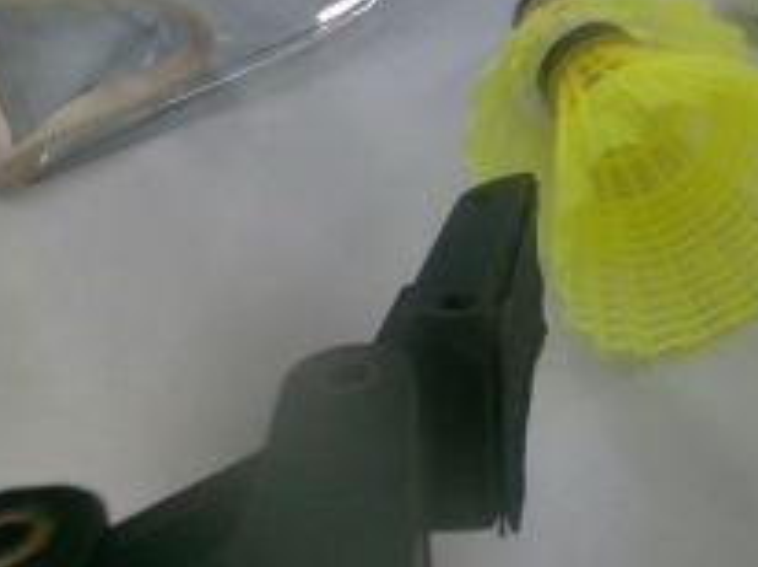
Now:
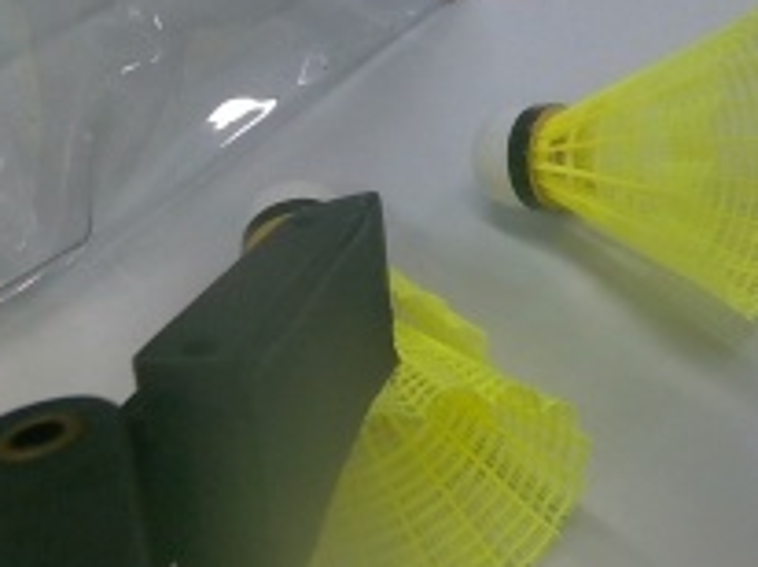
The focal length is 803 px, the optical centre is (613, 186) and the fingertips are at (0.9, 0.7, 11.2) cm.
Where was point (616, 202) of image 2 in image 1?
out of view
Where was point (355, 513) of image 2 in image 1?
[620, 236]
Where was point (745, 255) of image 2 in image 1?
out of view
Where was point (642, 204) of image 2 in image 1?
out of view
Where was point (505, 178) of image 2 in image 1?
out of view
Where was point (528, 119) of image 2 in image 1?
out of view
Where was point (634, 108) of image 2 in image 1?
out of view
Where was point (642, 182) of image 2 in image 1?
out of view
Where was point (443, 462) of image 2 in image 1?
[699, 205]
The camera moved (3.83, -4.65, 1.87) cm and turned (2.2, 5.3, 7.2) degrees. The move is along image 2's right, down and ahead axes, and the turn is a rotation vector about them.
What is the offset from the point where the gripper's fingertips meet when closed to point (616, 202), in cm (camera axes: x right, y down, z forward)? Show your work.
Same point in image 1: out of view, so can't triangulate
Estimated depth ≈ 18.0 cm
Right of the camera = (x - centre x) × depth / focal length = (616 - 613) × 18.0 / 803 = 0.1 cm
Down from the camera = (y - centre y) × depth / focal length = (202 - 186) × 18.0 / 803 = 0.4 cm
From the fingertips = (right, down, depth) - fingertips = (0.1, 0.4, 18.0) - (0.9, 0.7, 11.2) = (-0.8, -0.3, 6.8) cm
Is that point where the fingertips would close? no
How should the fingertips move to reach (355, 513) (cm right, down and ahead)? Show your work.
Same point in image 1: (620, 236)
Lens distortion: small
With the camera's turn undone = (620, 236) rotated by (-2.2, -5.3, -7.2) degrees = (554, 271)
Disparity in y = 271 - 513 = -242 px
Pixels from centre = 271 - 186 = 85 px
Depth = (focal length × move down - pixels from centre × move ahead) / disparity = (803 × (-4.65) - 85 × 1.87) / (-242) = (-3733.95 - 158.95) / (-242) = -3892.9 / (-242) = 16.1 cm
Right of the camera = (x - centre x) × depth / focal length = (355 - 613) × 16.1 / 803 = -5.2 cm
Down from the camera = (y - centre y) × depth / focal length = (513 - 186) × 16.1 / 803 = 6.6 cm
From the fingertips = (right, down, depth) - fingertips = (-5.2, 6.6, 16.1) - (0.9, 0.7, 11.2) = (-6.1, 5.9, 4.9) cm
Is that point where the fingertips would close? no
